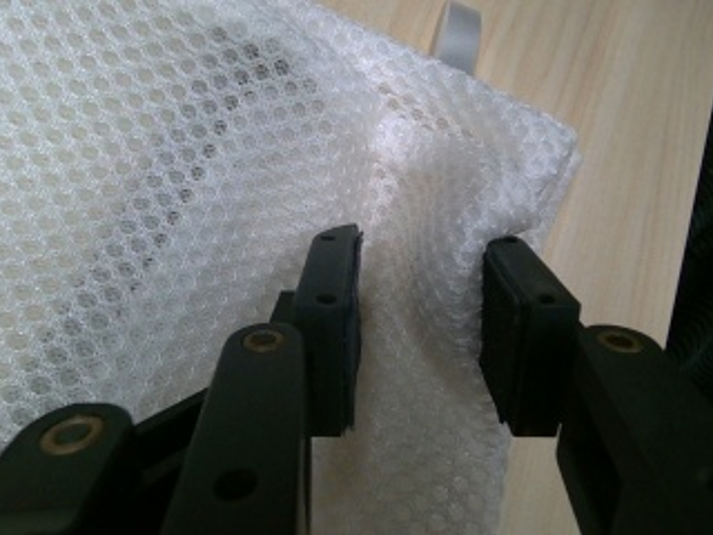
(1) Who's closer to the camera, point (172, 431) or point (573, 50)?
Solution: point (172, 431)
(2) Is point (7, 195) nearer the camera than point (593, 72) is?
Solution: yes
(3) How much distance separates the camera from point (522, 190)? Round it.
Solution: 0.10 meters
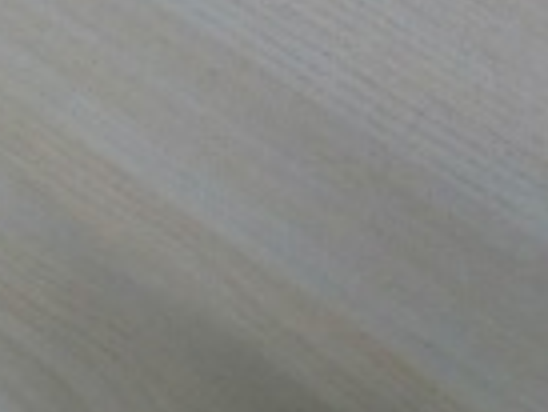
(4) How much distance separates the camera from point (186, 378)? Round it.
Solution: 0.14 meters
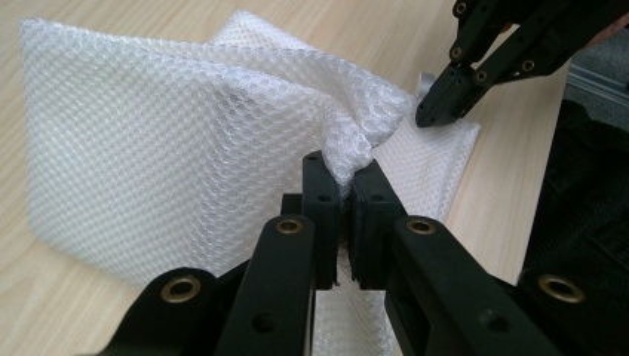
(5) How much distance separates the camera from point (217, 184)? Round it.
Solution: 0.12 meters
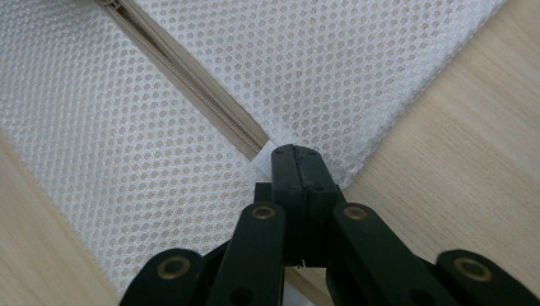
(6) How much distance separates the camera from point (14, 58)? Round it.
Solution: 0.13 meters
